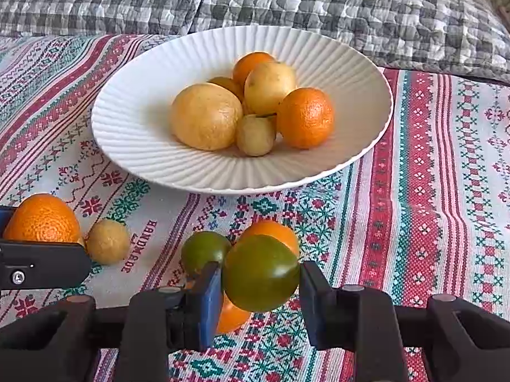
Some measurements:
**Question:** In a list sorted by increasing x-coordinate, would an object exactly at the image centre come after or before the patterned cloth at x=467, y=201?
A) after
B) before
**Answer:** B

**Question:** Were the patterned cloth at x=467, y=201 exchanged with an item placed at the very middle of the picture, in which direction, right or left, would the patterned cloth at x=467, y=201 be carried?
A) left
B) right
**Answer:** A

